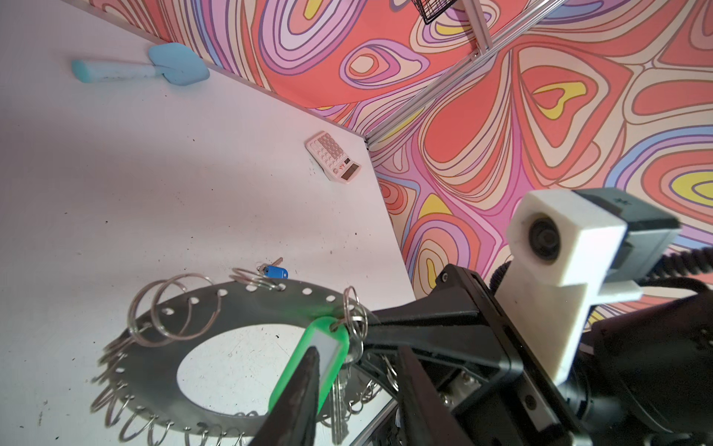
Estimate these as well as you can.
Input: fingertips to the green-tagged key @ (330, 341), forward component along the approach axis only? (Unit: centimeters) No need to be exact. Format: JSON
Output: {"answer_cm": 2}
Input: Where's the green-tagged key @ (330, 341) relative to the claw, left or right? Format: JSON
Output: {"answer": "left"}
